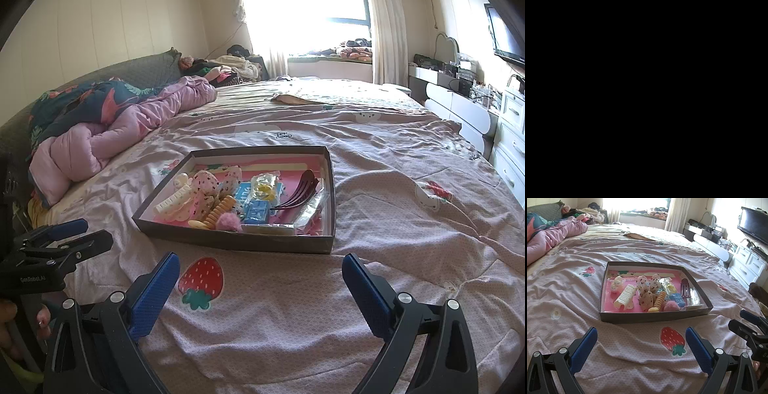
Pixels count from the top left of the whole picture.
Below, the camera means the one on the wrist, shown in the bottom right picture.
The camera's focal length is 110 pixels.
Q: Which of the pink bedspread at x=552, y=295 and point x=644, y=215 is at the front, depth-wise?
A: pink bedspread at x=552, y=295
Q: Please tell me the depth of the polka-dot bow at x=648, y=288 as seen from the camera. Give it in mm.
A: 286
Q: The dark red hair clip at x=684, y=287 — depth, in mm?
A: 348
Q: What's the camera's distance to the pink pompom at x=672, y=306, in mm?
A: 252
